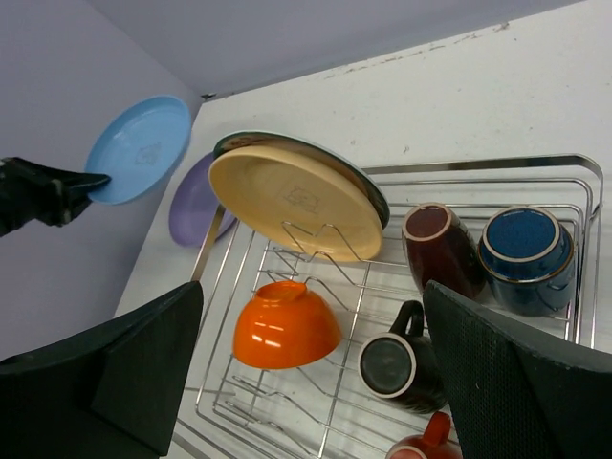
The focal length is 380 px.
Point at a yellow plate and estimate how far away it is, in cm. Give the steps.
Pixel: (269, 185)
Opposite edges: (210, 166), (382, 235)
Size in pixels = √((382 - 210)² + (235 - 166)²) = 185 px
Physical size ≈ 18.1 cm
Distance = focal length · physical size / size in pixels = 380 · 18.1 / 185 = 37.2 cm
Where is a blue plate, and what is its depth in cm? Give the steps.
Pixel: (139, 150)
Opposite edges: (89, 195), (186, 107)
Size in pixels = √((186 - 89)² + (195 - 107)²) = 131 px
Physical size ≈ 19.4 cm
Distance = focal length · physical size / size in pixels = 380 · 19.4 / 131 = 56.3 cm
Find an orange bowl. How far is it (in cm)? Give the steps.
Pixel: (288, 329)
Opposite edges: (236, 325), (338, 325)
Size in pixels = 338 - 236 = 102 px
Physical size ≈ 10.2 cm
Distance = focal length · physical size / size in pixels = 380 · 10.2 / 102 = 38.0 cm
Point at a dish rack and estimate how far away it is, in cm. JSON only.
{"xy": [316, 410], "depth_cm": 41.5}
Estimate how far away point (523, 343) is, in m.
0.083
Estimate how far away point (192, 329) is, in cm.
13.6
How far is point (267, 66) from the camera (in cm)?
74.7
